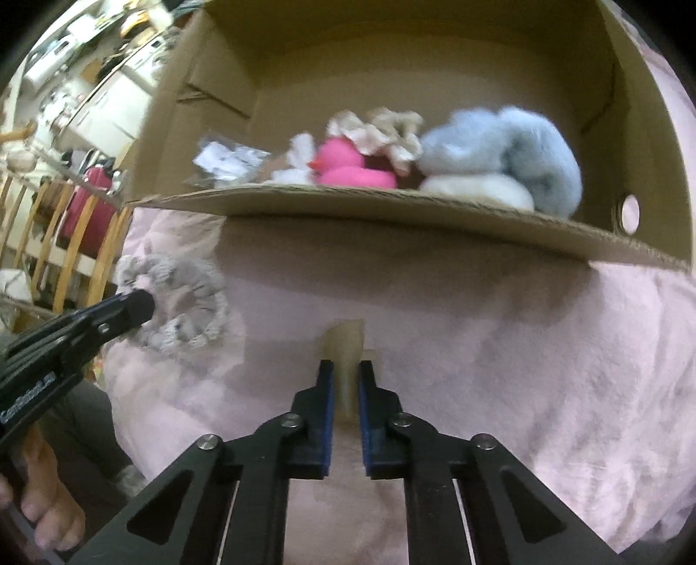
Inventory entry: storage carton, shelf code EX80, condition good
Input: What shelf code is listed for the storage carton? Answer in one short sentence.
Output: The shelf code is EX80.
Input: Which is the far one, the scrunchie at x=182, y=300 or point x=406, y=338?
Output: scrunchie at x=182, y=300
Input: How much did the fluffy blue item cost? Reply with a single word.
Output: Unknown
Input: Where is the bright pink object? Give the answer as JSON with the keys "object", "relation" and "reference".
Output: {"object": "bright pink object", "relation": "in", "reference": "cardboard box"}
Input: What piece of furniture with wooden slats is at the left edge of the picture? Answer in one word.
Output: Chair
